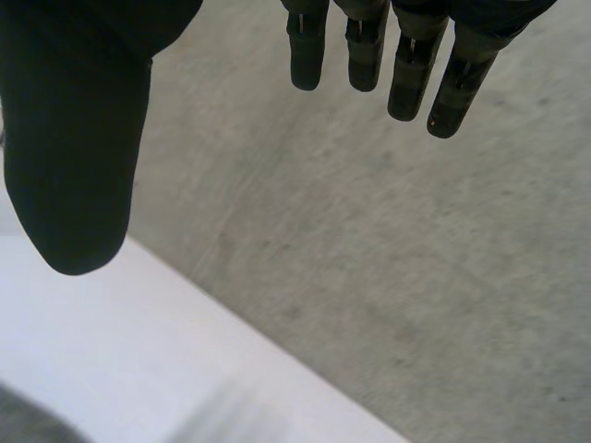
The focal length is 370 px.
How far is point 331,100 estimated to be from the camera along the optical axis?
657 millimetres

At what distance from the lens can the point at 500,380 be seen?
58.2 cm

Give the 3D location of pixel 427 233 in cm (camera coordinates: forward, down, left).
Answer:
(61.7, 2.5, -22.9)

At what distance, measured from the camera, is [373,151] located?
2.101 feet

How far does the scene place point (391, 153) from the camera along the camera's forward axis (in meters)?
0.63

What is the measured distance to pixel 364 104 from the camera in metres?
0.64

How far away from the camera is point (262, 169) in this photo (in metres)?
0.69

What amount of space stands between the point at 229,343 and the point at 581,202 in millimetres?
609

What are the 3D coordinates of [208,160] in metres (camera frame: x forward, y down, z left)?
(0.713, -0.114, 0.164)

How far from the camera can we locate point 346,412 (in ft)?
2.03

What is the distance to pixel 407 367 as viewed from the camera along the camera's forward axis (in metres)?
0.62

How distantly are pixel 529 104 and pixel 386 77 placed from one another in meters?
0.23

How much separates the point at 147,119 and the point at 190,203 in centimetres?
19.9

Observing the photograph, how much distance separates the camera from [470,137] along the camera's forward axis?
0.60 m

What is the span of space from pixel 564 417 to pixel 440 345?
201 millimetres

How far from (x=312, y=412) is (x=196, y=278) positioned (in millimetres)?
327

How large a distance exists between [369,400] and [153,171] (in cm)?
60.2

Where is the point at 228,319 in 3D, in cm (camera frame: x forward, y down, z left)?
(66.8, 18.6, 11.7)
